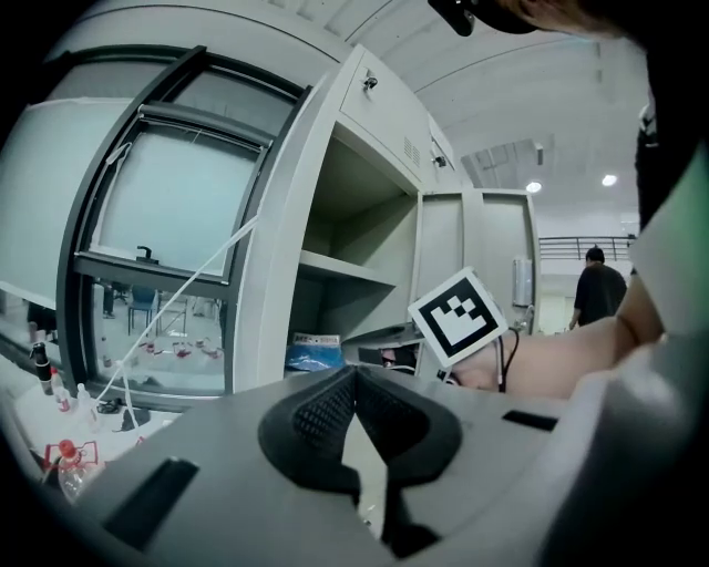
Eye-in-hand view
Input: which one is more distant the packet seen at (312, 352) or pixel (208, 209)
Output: Pixel (208, 209) sits farther back.
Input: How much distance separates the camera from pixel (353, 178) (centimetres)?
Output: Its depth is about 36.1 centimetres.
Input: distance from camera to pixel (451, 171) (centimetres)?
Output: About 53.7 centimetres.
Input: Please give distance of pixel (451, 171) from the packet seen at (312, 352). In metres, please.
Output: Close to 0.795 metres.
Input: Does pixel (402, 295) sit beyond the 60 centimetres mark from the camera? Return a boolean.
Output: false
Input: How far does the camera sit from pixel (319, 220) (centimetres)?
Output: Estimated at 63.9 centimetres.
